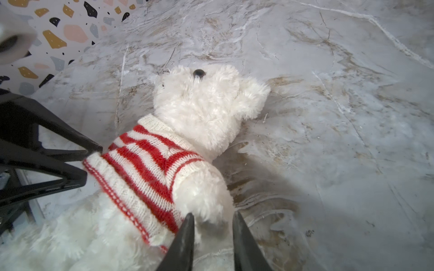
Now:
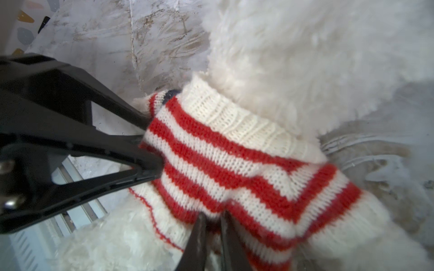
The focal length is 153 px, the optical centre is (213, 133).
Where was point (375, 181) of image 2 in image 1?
[276, 230]
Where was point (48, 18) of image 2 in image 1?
[51, 76]
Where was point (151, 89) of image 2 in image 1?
hidden
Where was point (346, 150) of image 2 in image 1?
[259, 205]
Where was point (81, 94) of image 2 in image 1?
moved
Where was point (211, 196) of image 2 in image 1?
moved
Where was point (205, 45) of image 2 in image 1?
hidden
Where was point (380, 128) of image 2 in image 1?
[281, 188]
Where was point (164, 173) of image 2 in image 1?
moved
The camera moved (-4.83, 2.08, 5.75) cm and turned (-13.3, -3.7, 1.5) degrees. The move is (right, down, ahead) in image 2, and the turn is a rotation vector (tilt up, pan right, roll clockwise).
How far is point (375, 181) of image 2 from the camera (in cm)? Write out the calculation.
Match in image 1: (276, 230)
Lens distortion: small, but non-square pixels can throw off triangulation
Depth by eye ≈ 12.3 cm
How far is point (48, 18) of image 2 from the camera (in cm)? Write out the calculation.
Match in image 1: (51, 76)
Lens distortion: small, but non-square pixels can throw off triangulation
Depth by eye ≈ 43.2 cm
